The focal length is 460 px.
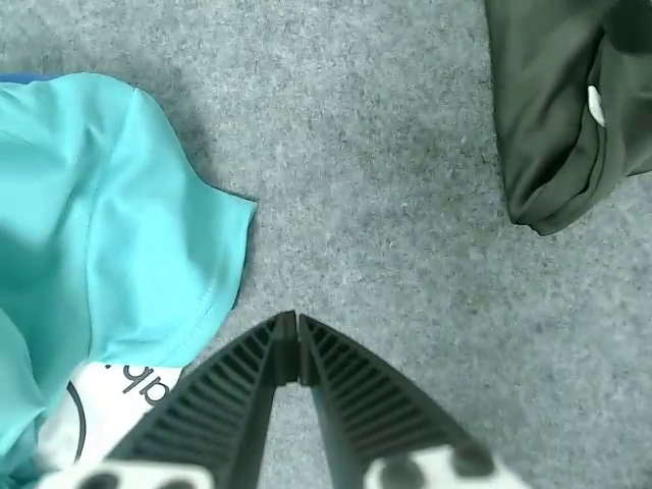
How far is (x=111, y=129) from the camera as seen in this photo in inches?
8.55

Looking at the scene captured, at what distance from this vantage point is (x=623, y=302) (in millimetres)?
257

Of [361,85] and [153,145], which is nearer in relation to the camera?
[153,145]

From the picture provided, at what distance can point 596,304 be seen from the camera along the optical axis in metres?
0.257

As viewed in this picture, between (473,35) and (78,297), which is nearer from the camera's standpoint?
(78,297)

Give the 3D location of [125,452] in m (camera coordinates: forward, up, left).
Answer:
(0.081, -0.036, 0.035)

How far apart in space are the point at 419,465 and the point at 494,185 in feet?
0.710

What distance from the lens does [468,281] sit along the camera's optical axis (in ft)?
0.856

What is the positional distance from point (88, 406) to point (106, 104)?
0.149 meters

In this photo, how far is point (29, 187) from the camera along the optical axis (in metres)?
0.197

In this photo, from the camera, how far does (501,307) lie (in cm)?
26.0

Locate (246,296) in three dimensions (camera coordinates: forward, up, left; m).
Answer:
(0.267, -0.030, 0.045)

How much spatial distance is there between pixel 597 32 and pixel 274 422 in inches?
10.61

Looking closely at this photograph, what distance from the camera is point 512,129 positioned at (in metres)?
0.240

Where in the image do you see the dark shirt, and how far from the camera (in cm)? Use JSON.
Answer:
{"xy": [555, 113], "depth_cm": 23.2}

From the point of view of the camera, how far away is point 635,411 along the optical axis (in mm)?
256

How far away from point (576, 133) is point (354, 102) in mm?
117
